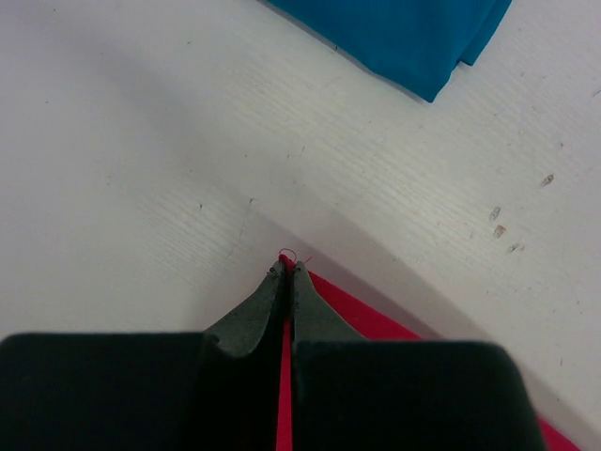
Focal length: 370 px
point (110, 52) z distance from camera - 19 centimetres
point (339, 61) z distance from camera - 19 centimetres
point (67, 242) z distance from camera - 22 centimetres
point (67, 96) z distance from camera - 20 centimetres
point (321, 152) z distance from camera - 20 centimetres
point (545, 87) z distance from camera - 19 centimetres
